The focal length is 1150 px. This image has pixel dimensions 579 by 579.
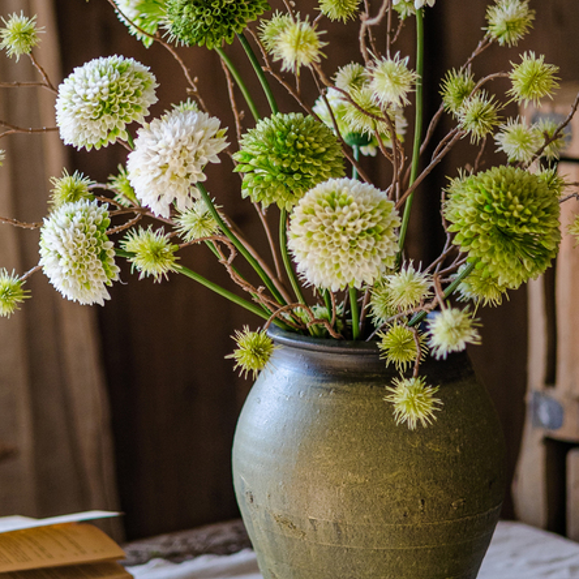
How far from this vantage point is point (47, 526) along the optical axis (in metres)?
1.10

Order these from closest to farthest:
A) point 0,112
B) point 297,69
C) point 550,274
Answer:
point 297,69 < point 550,274 < point 0,112

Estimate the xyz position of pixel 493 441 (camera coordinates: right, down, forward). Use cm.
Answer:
(16, 12, 95)

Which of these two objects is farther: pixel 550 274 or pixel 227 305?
pixel 227 305

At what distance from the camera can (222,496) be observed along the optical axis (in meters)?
2.21

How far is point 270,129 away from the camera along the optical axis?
2.69 feet

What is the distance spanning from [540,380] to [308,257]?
76 cm

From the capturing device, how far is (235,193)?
6.73ft

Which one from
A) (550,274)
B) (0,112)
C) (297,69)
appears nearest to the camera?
(297,69)

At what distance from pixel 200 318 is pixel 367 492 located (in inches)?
49.5

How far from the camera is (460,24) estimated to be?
210 cm

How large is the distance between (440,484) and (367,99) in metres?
0.31

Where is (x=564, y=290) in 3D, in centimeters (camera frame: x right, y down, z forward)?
(33, 0, 143)

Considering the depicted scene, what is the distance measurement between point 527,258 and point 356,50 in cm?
128

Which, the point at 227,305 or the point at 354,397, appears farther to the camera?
the point at 227,305

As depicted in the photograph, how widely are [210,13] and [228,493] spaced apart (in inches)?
58.6

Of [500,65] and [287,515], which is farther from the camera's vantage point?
[500,65]

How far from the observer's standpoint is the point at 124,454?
2151 millimetres

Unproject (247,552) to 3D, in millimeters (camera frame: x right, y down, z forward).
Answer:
(-48, 289, 1295)

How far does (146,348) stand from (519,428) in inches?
27.7

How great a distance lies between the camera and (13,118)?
6.24 ft

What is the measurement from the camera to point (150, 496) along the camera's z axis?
2.18 m

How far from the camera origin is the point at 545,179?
83cm
